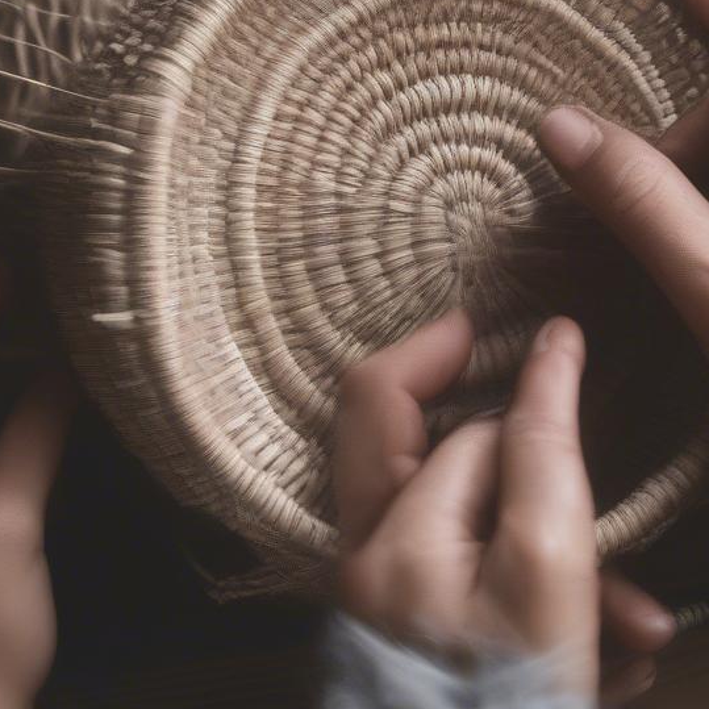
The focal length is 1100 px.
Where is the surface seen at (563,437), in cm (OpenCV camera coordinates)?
(7, 3, 38)

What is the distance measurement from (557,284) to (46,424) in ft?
0.78

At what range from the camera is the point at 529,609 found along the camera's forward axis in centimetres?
34

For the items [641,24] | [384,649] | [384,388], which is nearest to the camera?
[384,649]

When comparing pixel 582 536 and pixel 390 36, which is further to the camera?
pixel 390 36

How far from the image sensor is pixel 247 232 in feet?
1.45

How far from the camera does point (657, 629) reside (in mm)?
483

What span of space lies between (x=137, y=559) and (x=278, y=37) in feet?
0.98

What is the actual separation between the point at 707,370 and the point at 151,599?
316mm

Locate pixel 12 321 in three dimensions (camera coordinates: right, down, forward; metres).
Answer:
(-0.16, -0.02, 0.54)

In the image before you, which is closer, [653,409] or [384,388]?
[384,388]

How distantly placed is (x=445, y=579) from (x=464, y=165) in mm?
208

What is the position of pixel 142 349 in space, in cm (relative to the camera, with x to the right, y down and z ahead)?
(-7, 0, 39)

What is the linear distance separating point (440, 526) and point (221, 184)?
0.17 metres

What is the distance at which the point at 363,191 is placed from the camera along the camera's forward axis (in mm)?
468

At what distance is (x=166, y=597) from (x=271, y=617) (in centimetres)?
6

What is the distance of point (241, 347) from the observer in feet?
1.47

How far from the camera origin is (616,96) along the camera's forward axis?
497 mm

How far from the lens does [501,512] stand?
362 mm

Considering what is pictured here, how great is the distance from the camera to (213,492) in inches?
16.6

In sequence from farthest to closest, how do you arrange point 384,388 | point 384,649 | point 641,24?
point 641,24 > point 384,388 > point 384,649

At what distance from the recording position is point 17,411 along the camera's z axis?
0.51 meters

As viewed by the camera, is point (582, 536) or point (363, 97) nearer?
point (582, 536)
